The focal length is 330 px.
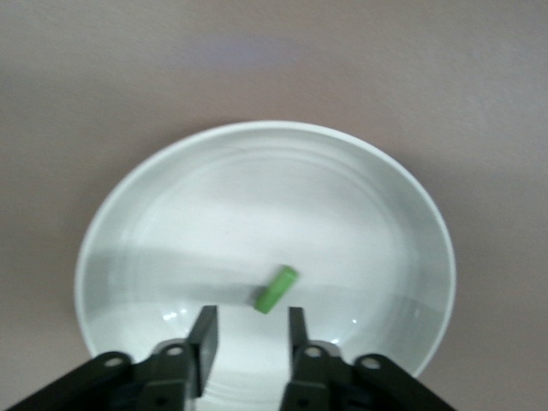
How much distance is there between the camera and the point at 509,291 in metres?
0.21

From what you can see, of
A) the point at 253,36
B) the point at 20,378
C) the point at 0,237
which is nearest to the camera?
the point at 253,36

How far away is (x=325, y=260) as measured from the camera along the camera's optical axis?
0.19 meters

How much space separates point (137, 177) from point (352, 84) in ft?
0.37

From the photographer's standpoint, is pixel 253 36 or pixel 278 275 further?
pixel 278 275

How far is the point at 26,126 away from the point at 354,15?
0.552 ft

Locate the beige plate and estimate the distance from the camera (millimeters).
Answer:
(136, 197), 160 millimeters

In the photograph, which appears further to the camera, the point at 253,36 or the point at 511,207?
the point at 511,207

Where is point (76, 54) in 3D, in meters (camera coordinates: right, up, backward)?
(-0.093, 0.071, -0.153)

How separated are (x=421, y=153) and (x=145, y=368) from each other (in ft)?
0.54

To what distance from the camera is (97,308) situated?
6.89 inches

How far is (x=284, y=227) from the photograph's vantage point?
0.18 m

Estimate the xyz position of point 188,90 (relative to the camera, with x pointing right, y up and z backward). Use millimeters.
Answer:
(-43, 57, -161)

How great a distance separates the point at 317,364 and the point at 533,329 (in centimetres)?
19.8

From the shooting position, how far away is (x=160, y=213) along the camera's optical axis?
17.1 centimetres

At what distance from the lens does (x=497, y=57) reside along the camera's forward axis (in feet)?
0.55

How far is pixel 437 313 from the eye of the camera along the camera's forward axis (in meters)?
0.19

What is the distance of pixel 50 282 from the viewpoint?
18.8cm
